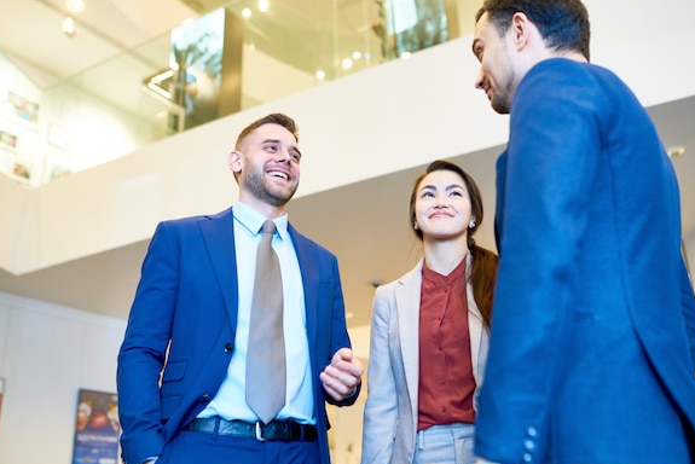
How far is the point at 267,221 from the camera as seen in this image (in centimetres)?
198

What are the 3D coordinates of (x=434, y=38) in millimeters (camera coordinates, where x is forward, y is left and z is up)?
(4830, -628, 1399)

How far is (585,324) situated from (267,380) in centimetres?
96

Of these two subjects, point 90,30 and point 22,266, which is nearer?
point 22,266

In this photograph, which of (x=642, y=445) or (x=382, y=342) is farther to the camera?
(x=382, y=342)

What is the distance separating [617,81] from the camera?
1058 mm

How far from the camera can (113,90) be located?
21.7ft

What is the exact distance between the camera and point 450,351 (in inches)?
75.2

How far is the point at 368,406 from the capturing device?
1982mm

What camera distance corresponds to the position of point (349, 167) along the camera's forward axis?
4715 mm

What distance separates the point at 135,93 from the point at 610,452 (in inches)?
251

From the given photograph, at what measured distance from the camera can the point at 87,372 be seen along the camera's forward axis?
7.34 meters

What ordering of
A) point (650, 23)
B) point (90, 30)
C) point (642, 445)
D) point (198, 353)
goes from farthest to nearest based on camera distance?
point (90, 30) → point (650, 23) → point (198, 353) → point (642, 445)

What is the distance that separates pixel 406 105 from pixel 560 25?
11.4 ft

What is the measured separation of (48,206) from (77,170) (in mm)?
428

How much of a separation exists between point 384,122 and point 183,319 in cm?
314

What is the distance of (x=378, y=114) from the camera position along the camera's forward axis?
4.72 metres

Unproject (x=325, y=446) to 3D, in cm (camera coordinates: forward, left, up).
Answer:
(176, 6, -56)

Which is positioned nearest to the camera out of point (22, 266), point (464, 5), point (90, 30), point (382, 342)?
point (382, 342)

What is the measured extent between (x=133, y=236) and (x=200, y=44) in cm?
188

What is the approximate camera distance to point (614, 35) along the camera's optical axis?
399 cm

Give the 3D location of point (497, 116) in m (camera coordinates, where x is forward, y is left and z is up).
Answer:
(4.21, -0.94, 0.73)

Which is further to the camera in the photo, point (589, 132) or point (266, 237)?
point (266, 237)
